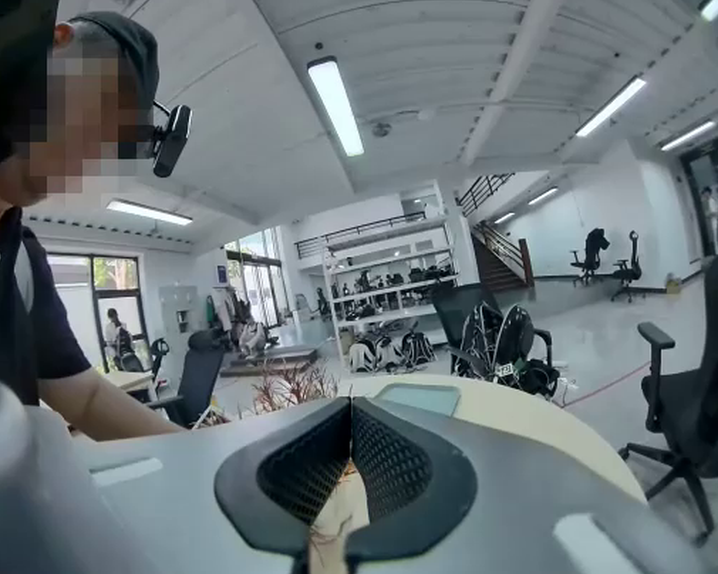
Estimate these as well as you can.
Need depth of point (508, 330) from the camera. Give it in m. 0.95m
What's the range from the camera to point (329, 363), in m? 3.32m
How far away does point (182, 235) sit from the point where this was shot, in m? 3.53m
Is point (391, 344) further back in the scene than point (299, 120)? (Y/N) Y
How far apart are point (303, 148) and point (508, 330) in real space, point to point, in m? 2.70m
